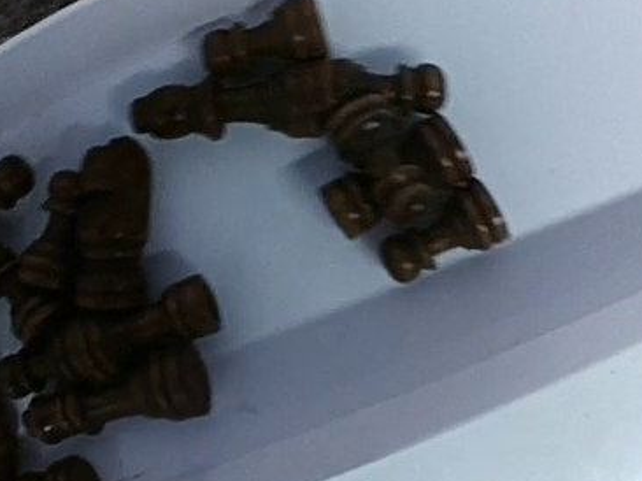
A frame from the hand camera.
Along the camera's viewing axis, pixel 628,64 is 134 mm out.
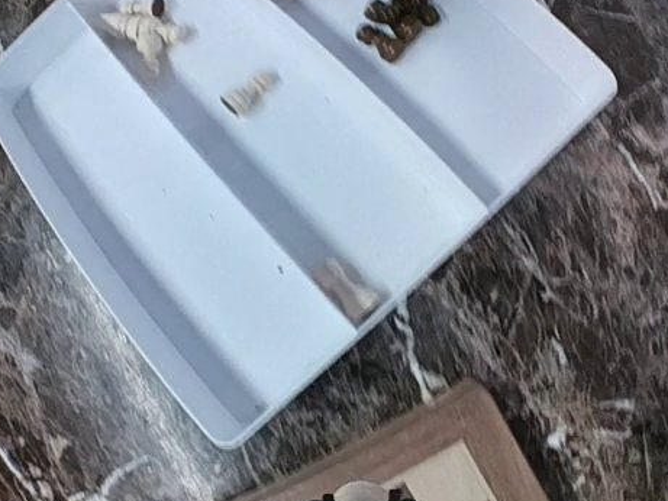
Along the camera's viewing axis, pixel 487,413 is 213 mm out.
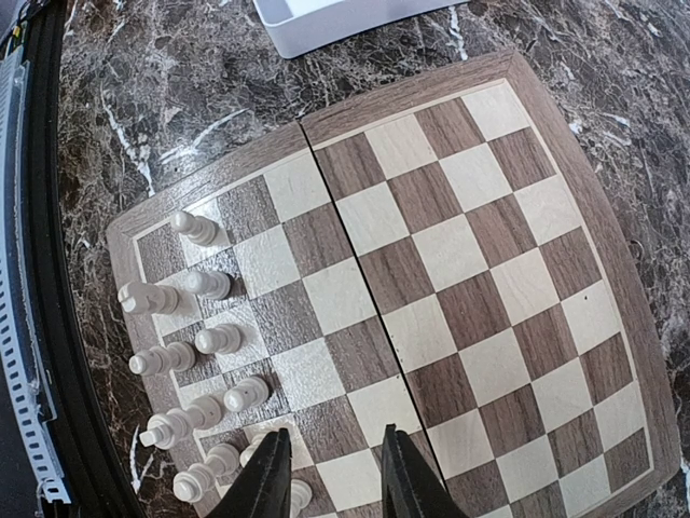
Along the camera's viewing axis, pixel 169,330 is 192 mm out.
